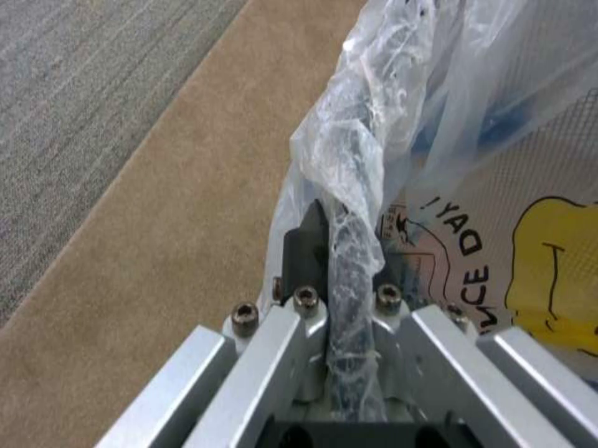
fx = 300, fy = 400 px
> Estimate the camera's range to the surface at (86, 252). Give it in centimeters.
45.1 centimeters
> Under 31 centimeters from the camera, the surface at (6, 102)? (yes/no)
no
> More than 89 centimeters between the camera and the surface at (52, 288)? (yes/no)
no
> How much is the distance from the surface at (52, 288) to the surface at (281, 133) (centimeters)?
44.5 centimeters
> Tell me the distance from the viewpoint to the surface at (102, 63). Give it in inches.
23.6 inches
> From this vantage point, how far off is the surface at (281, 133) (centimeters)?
65.9 centimeters
